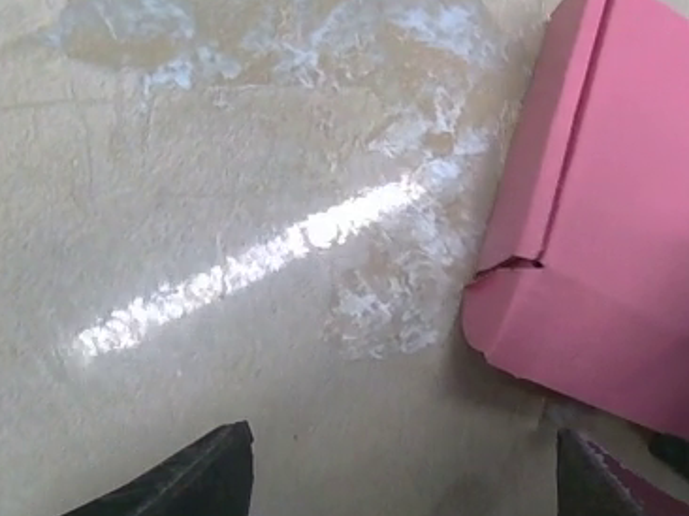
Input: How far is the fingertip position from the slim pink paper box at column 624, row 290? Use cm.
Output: 6.2 cm
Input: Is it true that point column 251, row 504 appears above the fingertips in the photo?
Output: no
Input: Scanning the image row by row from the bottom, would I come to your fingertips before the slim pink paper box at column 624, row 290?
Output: yes
